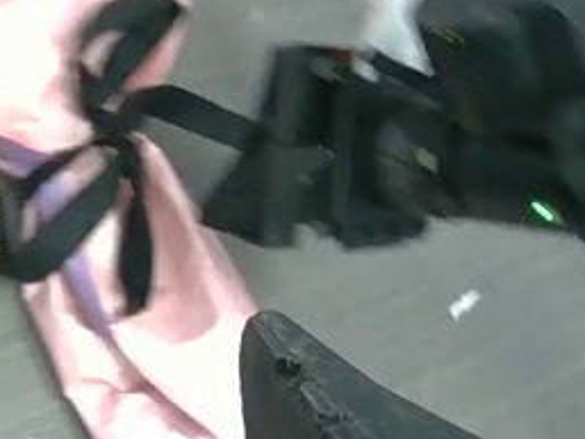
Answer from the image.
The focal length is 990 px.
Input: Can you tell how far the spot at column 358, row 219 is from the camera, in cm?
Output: About 49.8 cm from the camera.
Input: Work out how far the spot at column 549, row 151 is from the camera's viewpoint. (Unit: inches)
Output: Its depth is about 16.3 in.
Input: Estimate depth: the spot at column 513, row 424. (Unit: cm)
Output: That's 68.4 cm.
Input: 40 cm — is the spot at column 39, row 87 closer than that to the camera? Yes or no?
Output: No.
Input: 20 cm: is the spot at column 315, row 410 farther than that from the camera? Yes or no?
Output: No.
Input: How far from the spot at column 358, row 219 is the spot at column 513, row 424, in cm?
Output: Looks like 25.4 cm.
